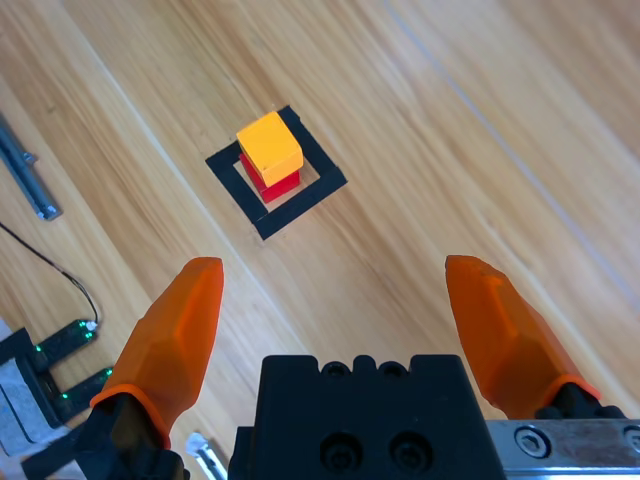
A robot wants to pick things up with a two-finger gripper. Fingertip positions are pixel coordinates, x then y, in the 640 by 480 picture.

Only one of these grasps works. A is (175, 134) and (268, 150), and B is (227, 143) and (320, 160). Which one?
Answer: B

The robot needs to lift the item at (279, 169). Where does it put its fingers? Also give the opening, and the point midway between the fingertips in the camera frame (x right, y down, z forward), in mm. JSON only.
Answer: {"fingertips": [[242, 175], [301, 139]], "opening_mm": 61, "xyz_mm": [-41, -80, 342]}

